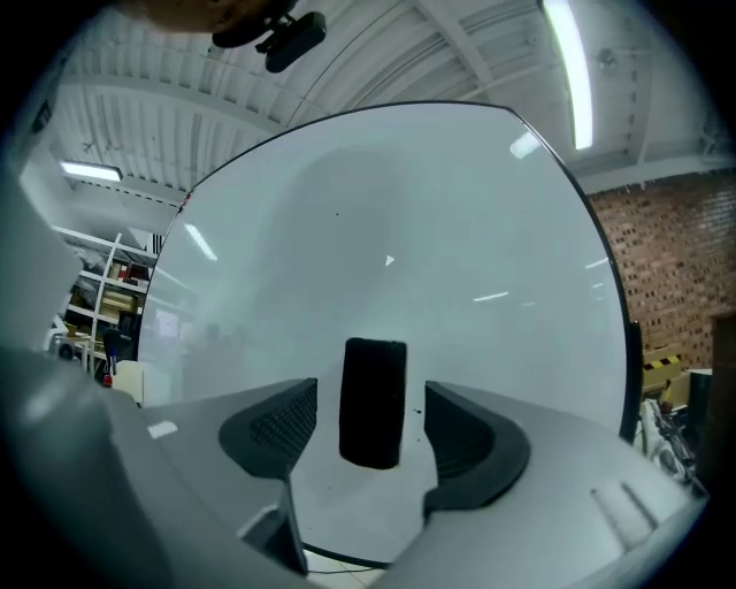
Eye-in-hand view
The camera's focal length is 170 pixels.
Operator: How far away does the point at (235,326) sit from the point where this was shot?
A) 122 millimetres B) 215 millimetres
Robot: B) 215 millimetres
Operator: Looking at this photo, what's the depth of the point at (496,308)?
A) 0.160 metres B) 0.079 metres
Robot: A) 0.160 metres
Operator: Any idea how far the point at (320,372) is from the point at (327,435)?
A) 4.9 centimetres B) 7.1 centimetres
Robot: B) 7.1 centimetres
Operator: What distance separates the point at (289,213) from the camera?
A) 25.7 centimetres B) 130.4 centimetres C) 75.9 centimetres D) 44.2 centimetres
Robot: A) 25.7 centimetres
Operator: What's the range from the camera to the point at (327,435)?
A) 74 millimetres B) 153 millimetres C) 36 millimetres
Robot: B) 153 millimetres
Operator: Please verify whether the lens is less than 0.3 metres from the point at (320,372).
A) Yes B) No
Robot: A) Yes
